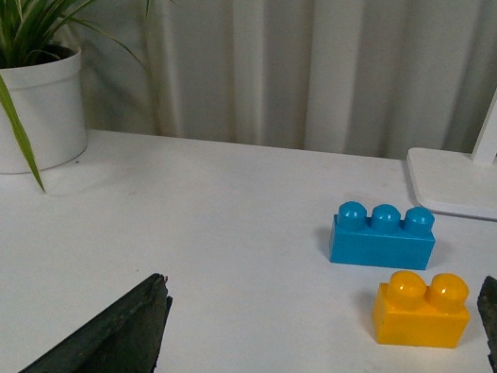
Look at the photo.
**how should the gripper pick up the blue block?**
grip it gently by its flat sides

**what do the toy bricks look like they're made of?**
they look like they're made of shiny plastic.

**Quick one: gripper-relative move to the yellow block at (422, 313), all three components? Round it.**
Right: 9 centimetres, down: 14 centimetres, forward: 13 centimetres

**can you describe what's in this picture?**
a blue brick and a yellow-orange brick with rounded studs sit on a white table, with a potted plant at the left, a pale curtain or panel behind, and dark gripper fingers at the bottom edges.

